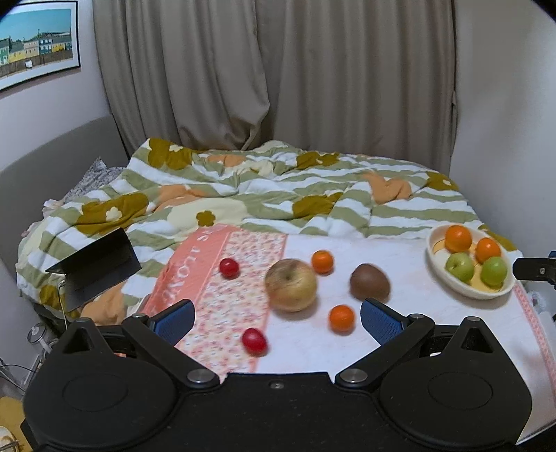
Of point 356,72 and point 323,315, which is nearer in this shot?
point 323,315

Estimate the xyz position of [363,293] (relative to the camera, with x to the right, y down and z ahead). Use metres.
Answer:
(0.121, 0.071, 0.349)

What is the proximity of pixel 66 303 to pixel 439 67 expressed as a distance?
2.025 meters

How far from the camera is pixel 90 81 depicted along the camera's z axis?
1.081 m

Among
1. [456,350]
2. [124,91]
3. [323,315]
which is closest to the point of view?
[456,350]

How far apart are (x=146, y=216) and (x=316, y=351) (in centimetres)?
86.7

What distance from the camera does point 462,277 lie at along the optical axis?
32.9 cm

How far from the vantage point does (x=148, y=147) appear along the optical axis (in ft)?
3.590

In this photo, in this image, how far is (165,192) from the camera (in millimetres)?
979

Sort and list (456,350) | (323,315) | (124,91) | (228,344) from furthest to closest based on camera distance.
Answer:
1. (124,91)
2. (323,315)
3. (228,344)
4. (456,350)

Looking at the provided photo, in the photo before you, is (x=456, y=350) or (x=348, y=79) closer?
(x=456, y=350)

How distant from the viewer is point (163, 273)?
393mm

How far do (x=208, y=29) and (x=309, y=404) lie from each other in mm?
1569

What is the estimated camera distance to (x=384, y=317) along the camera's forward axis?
0.369 ft

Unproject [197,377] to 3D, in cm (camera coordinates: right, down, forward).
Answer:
(-2.2, 3.6, 6.1)

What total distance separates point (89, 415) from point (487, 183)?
137.7 centimetres

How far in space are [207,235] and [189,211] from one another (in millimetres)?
419

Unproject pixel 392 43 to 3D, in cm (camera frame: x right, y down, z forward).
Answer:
(61.7, -107.6, 98.5)

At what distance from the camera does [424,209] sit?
0.885 meters

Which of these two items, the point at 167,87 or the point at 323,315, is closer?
the point at 323,315

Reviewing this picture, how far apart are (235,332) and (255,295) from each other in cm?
7.0

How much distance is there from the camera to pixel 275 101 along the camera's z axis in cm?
131.9

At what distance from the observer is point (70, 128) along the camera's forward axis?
0.989m
